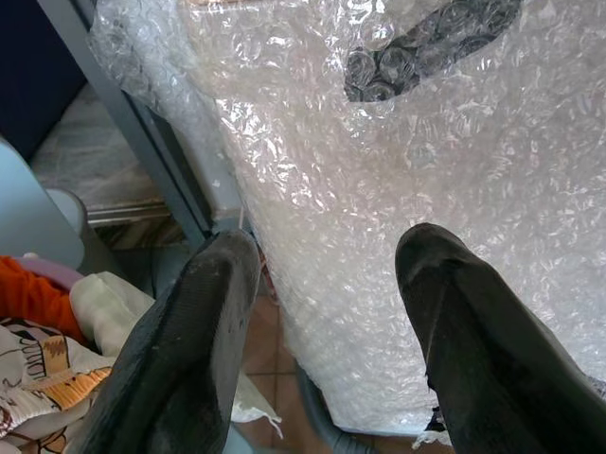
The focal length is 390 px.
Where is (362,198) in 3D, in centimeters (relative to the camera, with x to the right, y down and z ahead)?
(2.3, -1.2, 16.4)

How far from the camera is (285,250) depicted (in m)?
0.202

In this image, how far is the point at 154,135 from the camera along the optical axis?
0.776 metres

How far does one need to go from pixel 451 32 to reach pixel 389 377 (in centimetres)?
21.1

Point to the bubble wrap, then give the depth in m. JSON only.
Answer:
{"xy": [379, 169], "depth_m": 0.154}

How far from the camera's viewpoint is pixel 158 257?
38.09 inches

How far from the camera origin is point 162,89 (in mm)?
169

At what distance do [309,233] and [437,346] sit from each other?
112mm

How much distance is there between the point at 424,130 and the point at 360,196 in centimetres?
3.9

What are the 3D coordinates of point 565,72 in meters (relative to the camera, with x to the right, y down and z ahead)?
(0.082, -0.049, 0.121)

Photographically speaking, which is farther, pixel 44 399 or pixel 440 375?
pixel 44 399

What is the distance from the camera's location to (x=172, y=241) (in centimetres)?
98.9

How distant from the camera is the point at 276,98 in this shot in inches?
5.68

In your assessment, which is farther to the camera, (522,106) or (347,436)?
(347,436)

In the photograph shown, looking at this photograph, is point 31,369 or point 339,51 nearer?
point 339,51

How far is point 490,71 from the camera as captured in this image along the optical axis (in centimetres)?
12.3

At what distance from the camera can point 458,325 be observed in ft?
0.224

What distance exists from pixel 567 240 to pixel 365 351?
0.421ft
